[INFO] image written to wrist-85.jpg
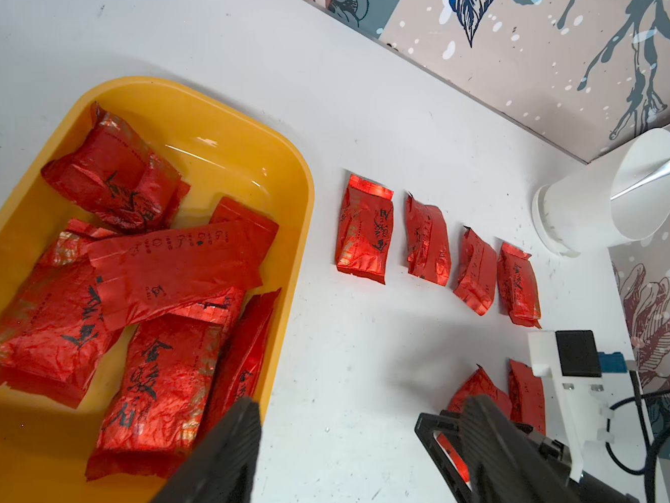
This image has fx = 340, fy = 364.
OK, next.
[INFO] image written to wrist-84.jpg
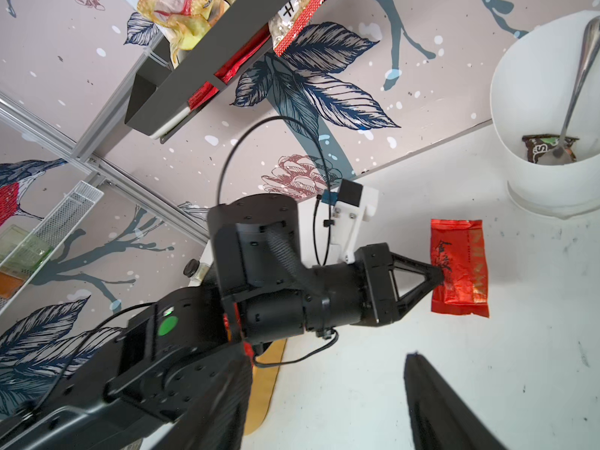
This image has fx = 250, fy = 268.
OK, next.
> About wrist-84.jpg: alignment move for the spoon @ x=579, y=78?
Right by 27.3 centimetres, then up by 9.6 centimetres
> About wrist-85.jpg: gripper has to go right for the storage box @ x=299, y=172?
No
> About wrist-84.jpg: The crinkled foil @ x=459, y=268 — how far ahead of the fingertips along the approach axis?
~16.0 centimetres
